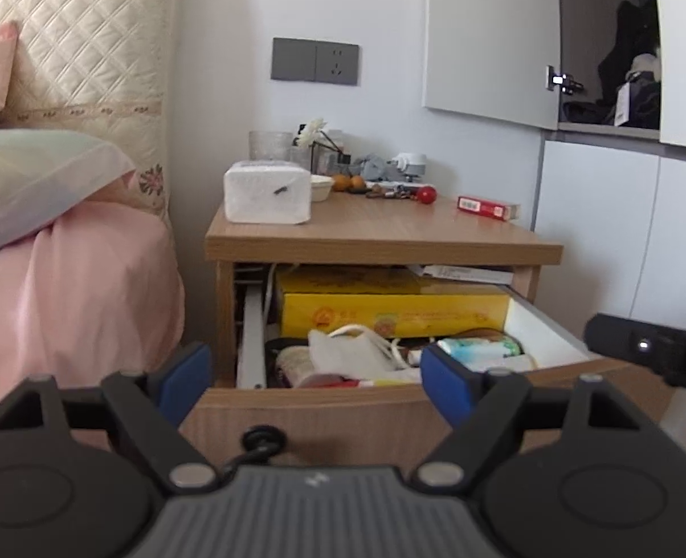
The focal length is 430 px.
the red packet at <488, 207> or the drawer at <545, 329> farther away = the red packet
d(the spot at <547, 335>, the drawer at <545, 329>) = 0.008 m
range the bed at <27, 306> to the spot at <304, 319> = 0.263 m
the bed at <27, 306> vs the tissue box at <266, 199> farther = the tissue box
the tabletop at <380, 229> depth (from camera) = 0.457 m
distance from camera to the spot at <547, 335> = 0.421 m
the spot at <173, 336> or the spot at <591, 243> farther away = the spot at <591, 243>
